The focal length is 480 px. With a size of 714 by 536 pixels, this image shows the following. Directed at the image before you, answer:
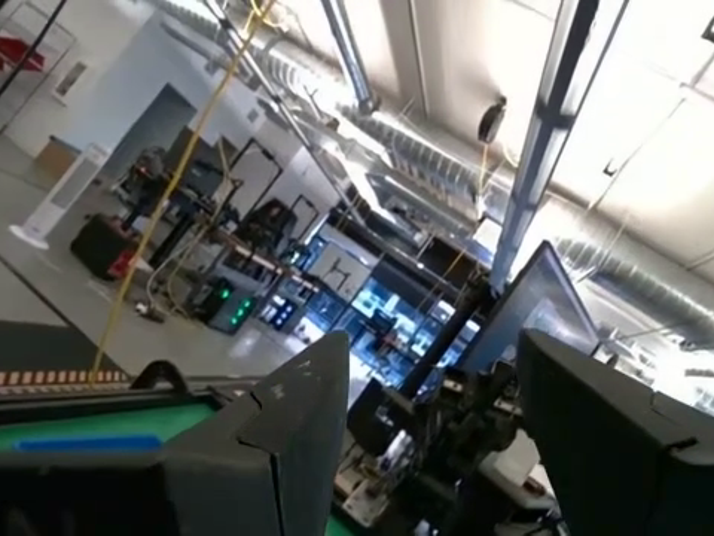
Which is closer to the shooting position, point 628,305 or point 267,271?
point 628,305

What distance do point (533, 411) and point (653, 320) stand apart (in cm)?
448.0

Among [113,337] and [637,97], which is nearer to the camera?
[637,97]

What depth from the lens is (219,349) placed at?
4.417 metres

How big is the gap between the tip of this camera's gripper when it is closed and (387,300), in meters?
5.025

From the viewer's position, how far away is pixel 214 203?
4.920m

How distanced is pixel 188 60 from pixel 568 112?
4.871 meters

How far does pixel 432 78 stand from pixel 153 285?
3.029m

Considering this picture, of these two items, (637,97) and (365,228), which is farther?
(365,228)

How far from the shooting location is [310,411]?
0.232 ft

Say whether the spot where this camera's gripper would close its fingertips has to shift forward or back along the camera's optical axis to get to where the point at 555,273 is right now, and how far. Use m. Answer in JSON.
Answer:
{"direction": "forward", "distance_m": 1.091}

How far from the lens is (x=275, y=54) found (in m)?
4.754

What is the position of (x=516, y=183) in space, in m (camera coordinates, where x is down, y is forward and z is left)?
(-0.523, 2.953, -0.997)

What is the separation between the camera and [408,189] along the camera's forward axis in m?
4.996

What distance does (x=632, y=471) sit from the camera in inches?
2.40

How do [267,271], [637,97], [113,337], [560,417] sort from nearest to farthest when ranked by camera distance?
[560,417], [637,97], [113,337], [267,271]

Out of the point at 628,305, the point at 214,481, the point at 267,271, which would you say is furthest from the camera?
the point at 267,271

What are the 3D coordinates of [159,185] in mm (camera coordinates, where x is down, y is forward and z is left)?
(-830, 4968, 1978)

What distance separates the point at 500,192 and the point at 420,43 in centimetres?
135.7

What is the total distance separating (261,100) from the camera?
5.561 meters

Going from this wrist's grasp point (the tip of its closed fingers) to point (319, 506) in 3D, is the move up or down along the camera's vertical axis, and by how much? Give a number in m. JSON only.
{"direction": "down", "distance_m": 0.019}

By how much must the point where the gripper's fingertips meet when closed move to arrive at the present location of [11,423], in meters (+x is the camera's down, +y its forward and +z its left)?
(0.125, 0.353, 0.338)

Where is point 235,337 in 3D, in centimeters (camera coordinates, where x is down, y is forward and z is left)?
(72.6, 512.5, 126.3)

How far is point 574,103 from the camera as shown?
2.160m

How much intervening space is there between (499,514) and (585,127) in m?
2.740

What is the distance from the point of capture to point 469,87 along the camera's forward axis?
3.524 meters

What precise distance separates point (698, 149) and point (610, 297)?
1.677 meters
